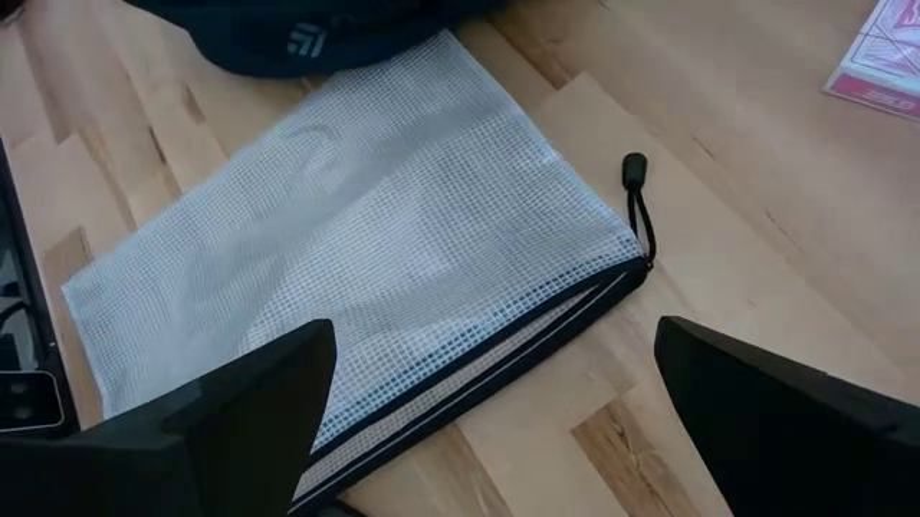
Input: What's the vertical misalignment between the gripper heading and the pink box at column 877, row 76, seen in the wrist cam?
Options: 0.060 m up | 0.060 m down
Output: 0.060 m up
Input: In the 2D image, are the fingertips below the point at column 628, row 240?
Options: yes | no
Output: yes
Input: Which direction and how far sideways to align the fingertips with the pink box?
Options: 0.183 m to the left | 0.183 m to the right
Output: 0.183 m to the right
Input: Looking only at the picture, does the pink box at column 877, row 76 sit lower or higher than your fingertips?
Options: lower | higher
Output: higher
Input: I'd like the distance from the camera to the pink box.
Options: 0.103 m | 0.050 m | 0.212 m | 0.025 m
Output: 0.212 m
